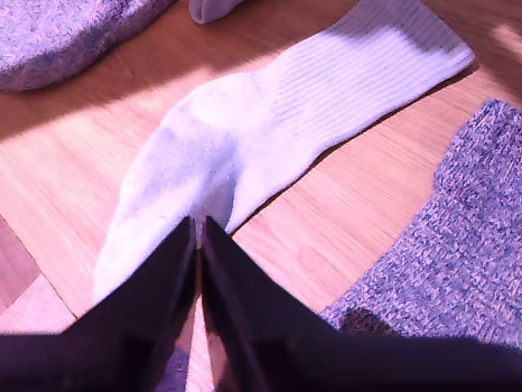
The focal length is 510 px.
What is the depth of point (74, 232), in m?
0.280
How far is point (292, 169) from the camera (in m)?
0.256
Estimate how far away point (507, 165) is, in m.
0.218
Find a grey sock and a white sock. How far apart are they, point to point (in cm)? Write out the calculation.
Grey sock: pixel (29, 38), depth ~ 36.2 cm
White sock: pixel (235, 142), depth ~ 27.1 cm
Difference across the image ~ 15.6 cm
Depth difference = 36.2 - 27.1 = 9.1 cm
Straight-line distance = sqrt(difference across the image**2 + depth difference**2) = sqrt(15.6**2 + 9.1**2) = 18.1 cm
